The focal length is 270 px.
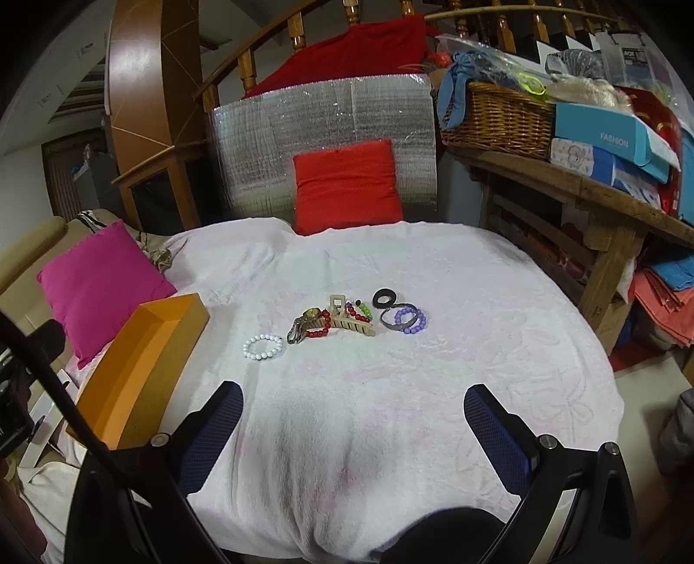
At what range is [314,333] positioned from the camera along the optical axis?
42.0cm

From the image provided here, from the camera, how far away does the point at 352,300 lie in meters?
0.488

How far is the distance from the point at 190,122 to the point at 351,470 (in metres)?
1.381

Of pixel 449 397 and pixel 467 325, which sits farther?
pixel 467 325

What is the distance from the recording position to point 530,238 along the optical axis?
850 millimetres

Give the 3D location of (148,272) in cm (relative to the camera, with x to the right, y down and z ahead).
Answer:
(-60.6, -9.8, 61.9)

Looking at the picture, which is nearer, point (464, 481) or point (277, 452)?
point (464, 481)

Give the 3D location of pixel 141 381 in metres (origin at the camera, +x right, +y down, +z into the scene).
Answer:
(-0.395, 0.143, 0.369)

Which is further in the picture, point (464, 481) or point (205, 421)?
point (464, 481)

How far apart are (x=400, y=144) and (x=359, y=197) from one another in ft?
1.064

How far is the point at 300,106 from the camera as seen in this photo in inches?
33.81

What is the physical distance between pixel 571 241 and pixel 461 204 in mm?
637

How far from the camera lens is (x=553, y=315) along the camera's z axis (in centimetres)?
39.2

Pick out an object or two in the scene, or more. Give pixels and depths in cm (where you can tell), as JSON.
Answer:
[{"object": "box", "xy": [143, 364], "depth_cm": 40.5}, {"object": "white bracelet", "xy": [262, 345]}, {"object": "red pillow", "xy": [347, 185], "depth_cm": 92.8}]

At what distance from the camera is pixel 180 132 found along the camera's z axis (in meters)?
0.785

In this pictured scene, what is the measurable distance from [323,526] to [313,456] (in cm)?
8.5

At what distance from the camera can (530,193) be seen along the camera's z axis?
802 mm

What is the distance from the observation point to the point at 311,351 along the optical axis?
1.306ft
